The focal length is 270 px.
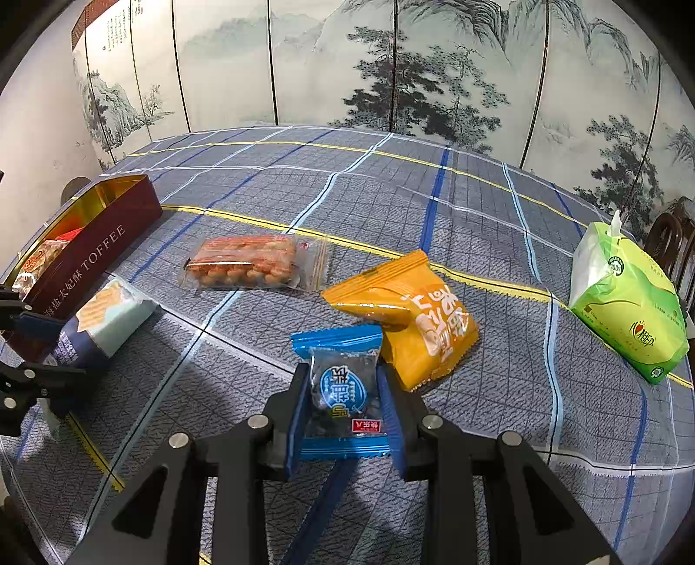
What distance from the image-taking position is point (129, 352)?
133 mm

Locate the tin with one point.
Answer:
(91,252)

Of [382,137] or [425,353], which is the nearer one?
[425,353]

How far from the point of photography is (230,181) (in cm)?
28.0

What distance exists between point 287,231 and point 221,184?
0.497 feet

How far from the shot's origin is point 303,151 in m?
0.339

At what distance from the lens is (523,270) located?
0.532 ft

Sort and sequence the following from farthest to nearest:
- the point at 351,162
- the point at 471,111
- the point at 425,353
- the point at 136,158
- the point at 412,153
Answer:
the point at 471,111 > the point at 136,158 > the point at 412,153 > the point at 351,162 > the point at 425,353

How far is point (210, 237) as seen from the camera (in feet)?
0.676

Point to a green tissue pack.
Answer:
(625, 304)

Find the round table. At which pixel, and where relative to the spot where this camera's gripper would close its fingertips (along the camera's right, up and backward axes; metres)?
[434,187], offset (0.102, 0.163, -0.137)

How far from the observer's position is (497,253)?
174 mm

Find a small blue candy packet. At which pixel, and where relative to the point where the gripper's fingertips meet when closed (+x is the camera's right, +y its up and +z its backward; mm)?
[342, 391], offset (-1, 1, 28)

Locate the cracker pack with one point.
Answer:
[104, 322]

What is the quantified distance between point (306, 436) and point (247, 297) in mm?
96

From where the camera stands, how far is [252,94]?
2.698ft

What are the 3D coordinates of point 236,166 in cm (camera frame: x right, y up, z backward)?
(-14.7, 18.7, -31.6)

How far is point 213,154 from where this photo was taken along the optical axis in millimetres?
374

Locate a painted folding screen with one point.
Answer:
(391, 65)

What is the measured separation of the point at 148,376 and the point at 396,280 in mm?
153

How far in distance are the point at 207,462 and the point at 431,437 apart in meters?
0.066

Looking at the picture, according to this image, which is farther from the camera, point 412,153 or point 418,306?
point 412,153

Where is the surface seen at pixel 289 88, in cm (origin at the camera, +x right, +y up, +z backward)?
(-20.3, 82.2, -77.8)
